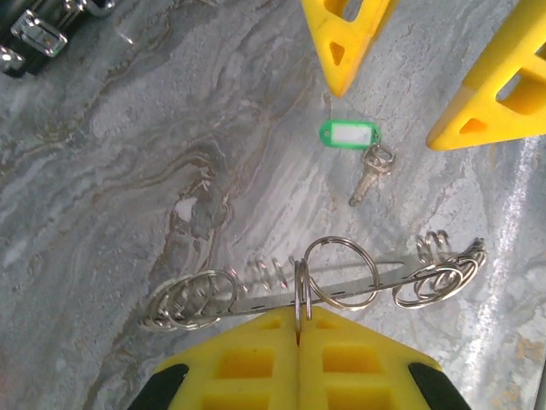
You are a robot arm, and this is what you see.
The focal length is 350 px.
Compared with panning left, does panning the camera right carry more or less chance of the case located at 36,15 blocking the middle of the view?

Less.

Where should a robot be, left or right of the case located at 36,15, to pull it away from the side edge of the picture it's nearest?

Right.

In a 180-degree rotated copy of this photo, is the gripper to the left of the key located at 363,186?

No.

